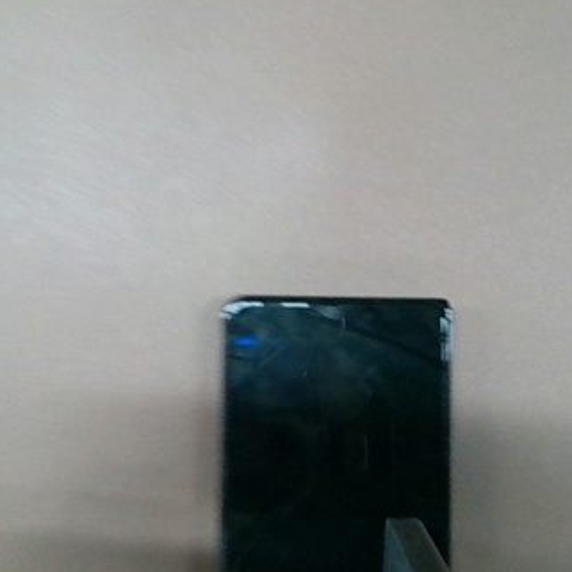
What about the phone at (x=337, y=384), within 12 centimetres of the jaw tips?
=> Yes.
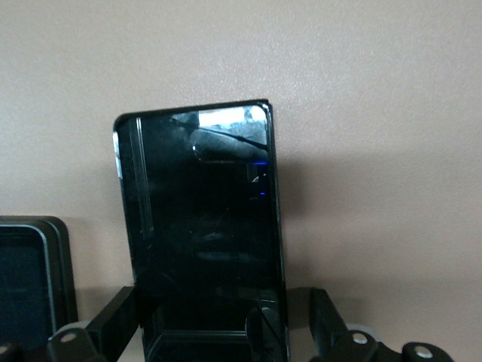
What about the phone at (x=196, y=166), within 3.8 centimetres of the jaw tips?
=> No.
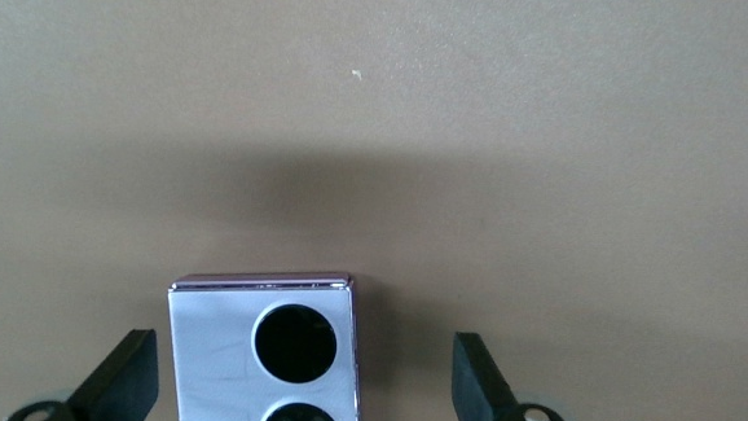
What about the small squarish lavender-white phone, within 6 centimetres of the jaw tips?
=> Yes.
